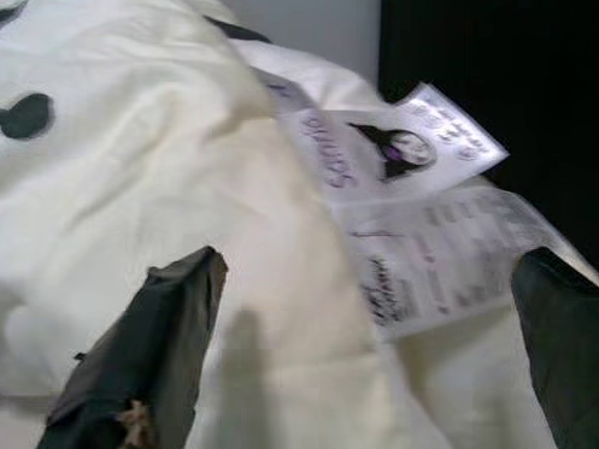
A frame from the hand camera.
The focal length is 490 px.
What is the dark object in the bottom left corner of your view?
A gripper finger
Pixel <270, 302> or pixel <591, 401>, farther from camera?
pixel <270, 302>
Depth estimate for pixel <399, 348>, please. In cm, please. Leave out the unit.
17.5
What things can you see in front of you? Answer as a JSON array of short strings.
["cream fabric with dark spots", "white printed labels", "two dark gripper fingers"]
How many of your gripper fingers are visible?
Two
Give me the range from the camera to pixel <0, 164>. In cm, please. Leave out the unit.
16.9
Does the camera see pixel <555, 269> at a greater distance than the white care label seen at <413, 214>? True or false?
False.
